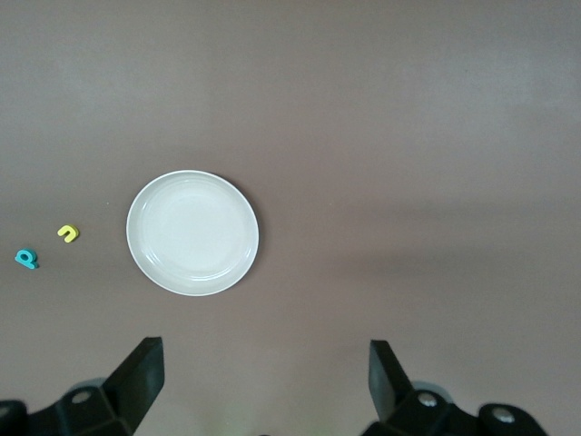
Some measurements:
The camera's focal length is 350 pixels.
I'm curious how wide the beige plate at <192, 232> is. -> 20cm
